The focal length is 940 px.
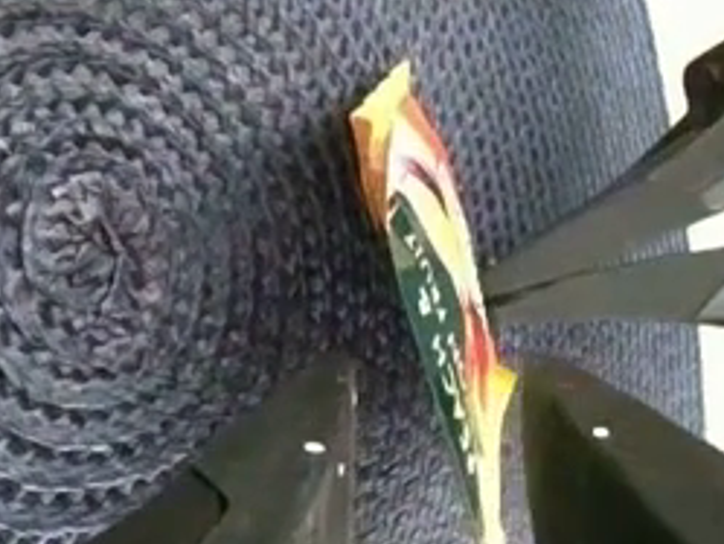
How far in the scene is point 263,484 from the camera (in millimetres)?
72

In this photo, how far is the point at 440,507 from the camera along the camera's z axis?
16.5 centimetres

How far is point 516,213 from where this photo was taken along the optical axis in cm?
19.6

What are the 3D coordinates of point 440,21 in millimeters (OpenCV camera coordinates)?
(15, -48, 180)

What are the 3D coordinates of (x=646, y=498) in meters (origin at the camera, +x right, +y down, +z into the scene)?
(0.021, 0.017, 0.072)

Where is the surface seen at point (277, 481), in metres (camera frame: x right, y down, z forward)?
(-0.007, 0.016, 0.074)

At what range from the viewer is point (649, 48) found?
260mm

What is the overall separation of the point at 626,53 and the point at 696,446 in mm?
186

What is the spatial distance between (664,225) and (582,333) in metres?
0.042

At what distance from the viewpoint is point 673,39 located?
0.275 metres

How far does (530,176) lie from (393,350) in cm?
6.2

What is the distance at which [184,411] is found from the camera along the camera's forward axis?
0.124 m

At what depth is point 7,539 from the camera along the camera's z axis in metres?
0.103

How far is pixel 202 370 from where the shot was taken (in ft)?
0.416

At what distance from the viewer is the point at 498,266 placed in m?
0.176
